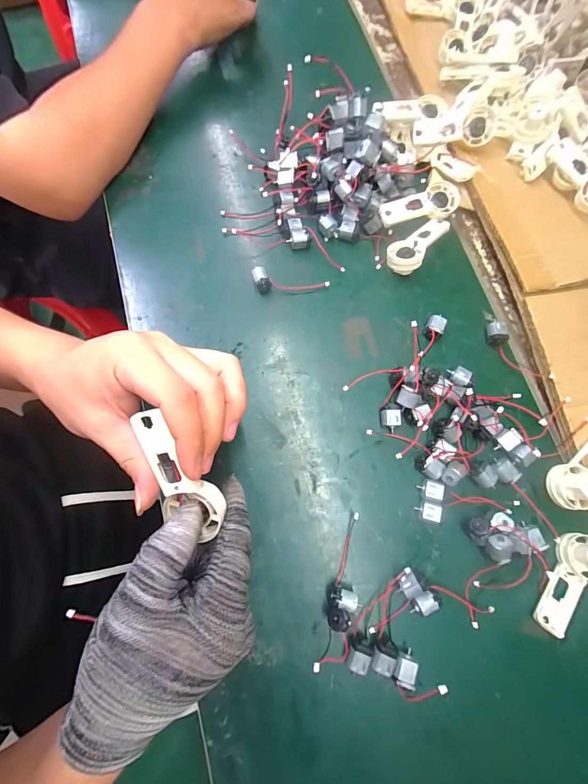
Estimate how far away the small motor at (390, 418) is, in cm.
33.8
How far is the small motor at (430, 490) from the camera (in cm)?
32.1
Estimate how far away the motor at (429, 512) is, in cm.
31.6
